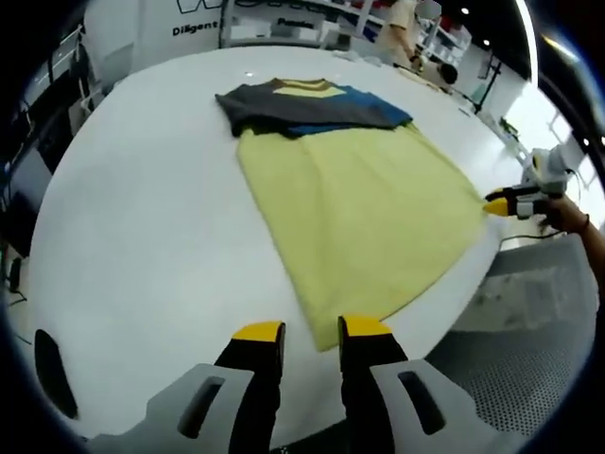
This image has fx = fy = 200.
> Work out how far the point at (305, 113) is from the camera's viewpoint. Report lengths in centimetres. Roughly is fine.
Depth: 26 cm.
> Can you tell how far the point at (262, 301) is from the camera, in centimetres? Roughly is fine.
That's 13 cm.
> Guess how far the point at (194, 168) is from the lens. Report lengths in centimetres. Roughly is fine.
Somewhere near 18 cm.
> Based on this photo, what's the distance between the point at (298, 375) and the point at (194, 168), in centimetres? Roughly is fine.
About 20 cm.
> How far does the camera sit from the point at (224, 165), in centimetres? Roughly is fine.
About 19 cm.
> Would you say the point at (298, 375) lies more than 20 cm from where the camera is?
No
